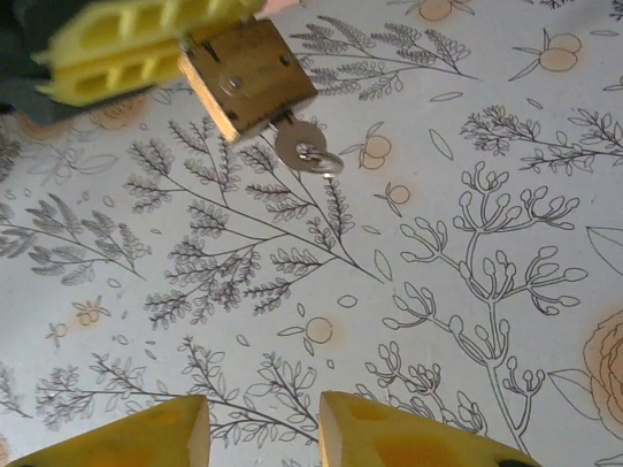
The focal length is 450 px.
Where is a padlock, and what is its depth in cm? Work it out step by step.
Position in the image: (246, 78)
Edge pixels: (219, 33), (273, 119)
Apparent span = √((273 - 219)² + (119 - 33)²) = 102 px
Real span ≈ 2.6 cm
Depth = focal length · real span / apparent span = 450 · 2.6 / 102 = 11.5 cm
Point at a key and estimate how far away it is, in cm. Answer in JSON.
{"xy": [301, 150], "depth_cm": 12.2}
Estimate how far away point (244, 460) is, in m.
0.151
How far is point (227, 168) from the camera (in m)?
0.182
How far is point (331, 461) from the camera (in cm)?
8.1
